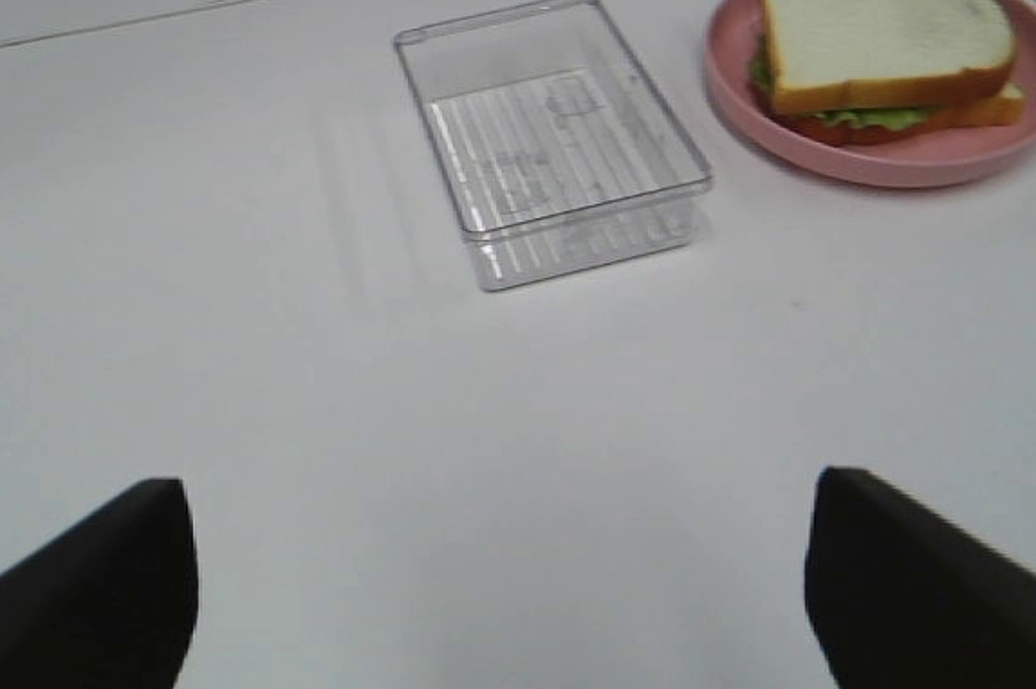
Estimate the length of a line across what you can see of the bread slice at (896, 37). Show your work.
True size ≈ 13.4 cm
Edge pixels: (768, 44), (1013, 31)
Size in pixels = √((1013 - 768)² + (44 - 31)²) = 245 px
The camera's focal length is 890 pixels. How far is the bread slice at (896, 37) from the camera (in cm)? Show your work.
Distance from the camera = focal length · true size / size in pixels = 890 · 13.4 / 245 = 48.7 cm
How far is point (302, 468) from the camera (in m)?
0.411
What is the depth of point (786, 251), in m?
0.480
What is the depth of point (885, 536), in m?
0.100
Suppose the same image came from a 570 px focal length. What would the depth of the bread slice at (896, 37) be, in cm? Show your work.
Distance from the camera = focal length · true size / size in pixels = 570 · 13.4 / 245 = 31.2 cm
